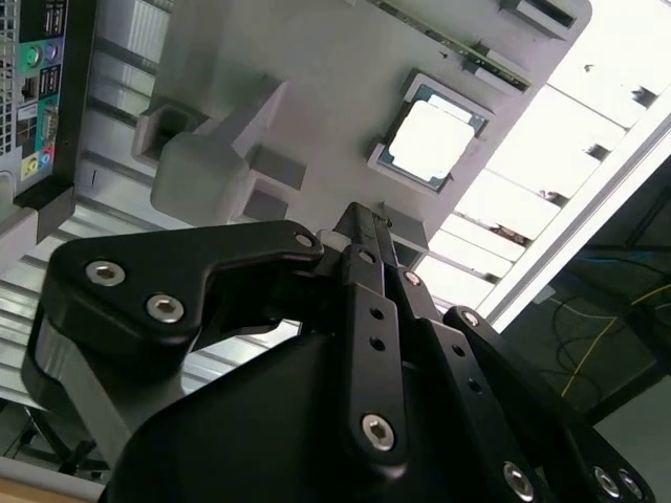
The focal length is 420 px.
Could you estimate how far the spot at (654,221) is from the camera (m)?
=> The spot at (654,221) sits about 1.145 m away.
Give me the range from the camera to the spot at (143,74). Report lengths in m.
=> Roughly 0.266 m from the viewpoint.
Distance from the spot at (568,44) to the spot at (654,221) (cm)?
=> I'd say 118.2 cm.
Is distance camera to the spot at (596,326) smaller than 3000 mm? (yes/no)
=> Yes.
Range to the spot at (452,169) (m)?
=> It's roughly 0.283 m from the lens.
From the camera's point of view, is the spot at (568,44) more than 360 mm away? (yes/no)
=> No.
